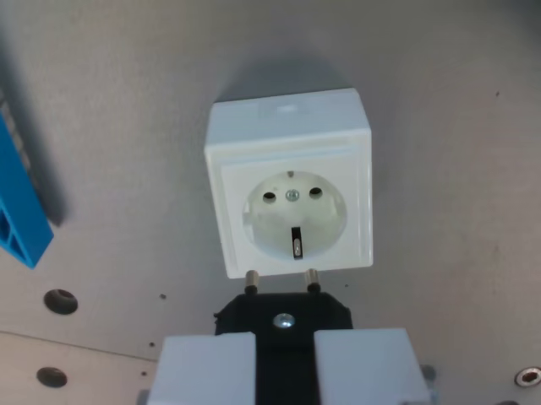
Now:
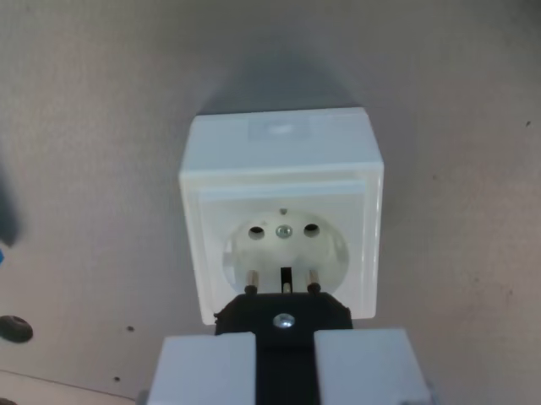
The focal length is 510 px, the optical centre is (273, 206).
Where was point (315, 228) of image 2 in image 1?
[318, 191]
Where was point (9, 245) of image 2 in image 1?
[57, 225]
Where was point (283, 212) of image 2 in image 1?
[290, 174]
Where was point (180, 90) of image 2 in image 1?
[199, 82]
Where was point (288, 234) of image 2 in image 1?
[296, 197]
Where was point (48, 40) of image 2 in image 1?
[89, 46]
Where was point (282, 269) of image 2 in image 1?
[293, 229]
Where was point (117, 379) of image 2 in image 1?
[152, 344]
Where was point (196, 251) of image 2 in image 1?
[220, 212]
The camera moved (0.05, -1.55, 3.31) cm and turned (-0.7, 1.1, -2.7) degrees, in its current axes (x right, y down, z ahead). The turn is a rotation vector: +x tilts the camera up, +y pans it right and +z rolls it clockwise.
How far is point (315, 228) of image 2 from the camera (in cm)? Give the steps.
Match in image 1: (318, 191)
Lens distortion: small
Without the rotation = (318, 191) rotated by (0.7, -1.1, 2.7) degrees = (309, 187)
Shift in y = 187 - 228 = -41 px
Pixels from centre = 187 - 206 = -19 px
Depth = (focal length · move down - pixels from centre · move ahead) / shift = (510 · (-1.55) - (-19) · 3.31) / (-41) = (-790.5 - (-62.89)) / (-41) = -727.61 / (-41) = 17.7 cm
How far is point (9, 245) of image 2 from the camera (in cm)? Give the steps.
Match in image 1: (57, 225)
Lens distortion: small
Without the rotation = (57, 225) rotated by (0.7, -1.1, 2.7) degrees = (45, 208)
Shift in y = 208 - 245 = -37 px
Pixels from centre = 208 - 206 = 2 px
Depth = (focal length · move down - pixels from centre · move ahead) / shift = (510 · (-1.55) - 2 · 3.31) / (-37) = (-790.5 - 6.62) / (-37) = -797.12 / (-37) = 21.5 cm
